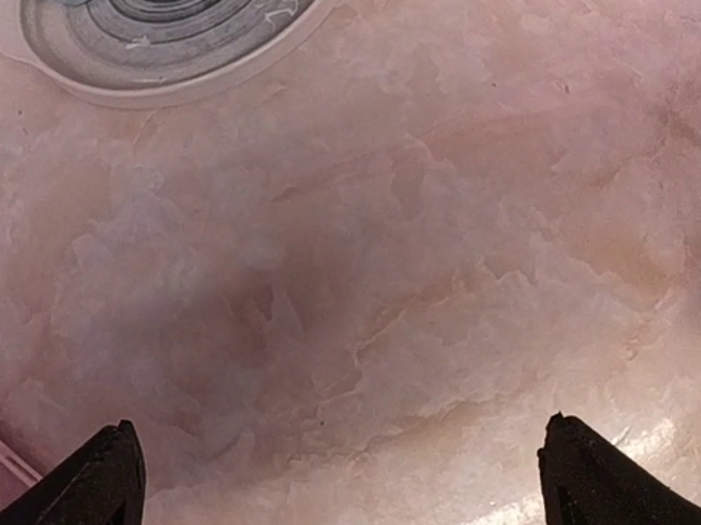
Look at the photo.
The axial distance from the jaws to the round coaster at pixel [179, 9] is 0.196 m.
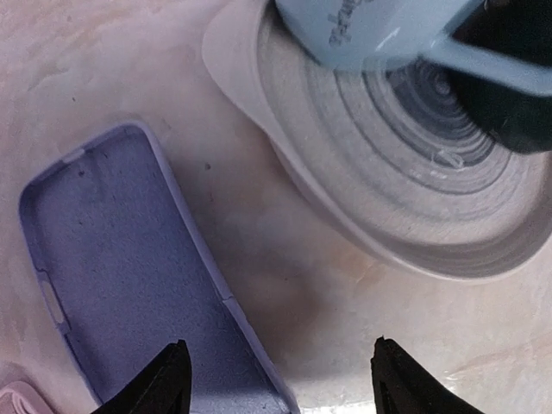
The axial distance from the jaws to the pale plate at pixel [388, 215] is 0.042 m.
